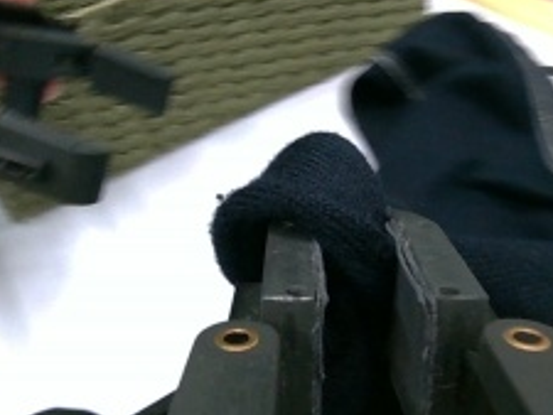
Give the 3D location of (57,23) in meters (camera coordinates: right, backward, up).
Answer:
(-0.113, -0.283, 0.096)

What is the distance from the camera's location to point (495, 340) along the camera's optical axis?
0.067 meters

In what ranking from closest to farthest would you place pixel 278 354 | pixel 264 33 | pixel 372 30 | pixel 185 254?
1. pixel 278 354
2. pixel 185 254
3. pixel 264 33
4. pixel 372 30

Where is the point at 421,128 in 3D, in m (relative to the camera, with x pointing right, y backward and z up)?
(0.097, -0.353, 0.052)

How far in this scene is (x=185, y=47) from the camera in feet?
1.187

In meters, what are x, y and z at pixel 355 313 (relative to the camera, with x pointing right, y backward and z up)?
(0.014, -0.096, -0.019)

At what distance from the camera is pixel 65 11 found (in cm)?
53.7

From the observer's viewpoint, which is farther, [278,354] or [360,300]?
[360,300]

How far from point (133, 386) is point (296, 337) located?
228 mm

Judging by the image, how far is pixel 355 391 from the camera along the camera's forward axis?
3.75 inches

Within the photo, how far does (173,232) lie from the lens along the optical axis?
35.1cm

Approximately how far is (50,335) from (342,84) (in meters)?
0.286

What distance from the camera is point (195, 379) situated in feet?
0.200

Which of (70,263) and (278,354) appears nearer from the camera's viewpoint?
(278,354)

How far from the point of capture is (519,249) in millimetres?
233

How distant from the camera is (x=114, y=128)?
36.8 centimetres

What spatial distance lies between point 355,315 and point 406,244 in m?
0.016

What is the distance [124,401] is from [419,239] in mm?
227

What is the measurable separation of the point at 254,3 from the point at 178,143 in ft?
0.376

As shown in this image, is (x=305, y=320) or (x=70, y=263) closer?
(x=305, y=320)

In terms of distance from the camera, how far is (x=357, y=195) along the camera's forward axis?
10.6cm

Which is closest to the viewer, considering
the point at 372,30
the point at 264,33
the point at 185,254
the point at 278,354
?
the point at 278,354

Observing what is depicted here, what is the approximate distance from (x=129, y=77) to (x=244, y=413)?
0.807 feet
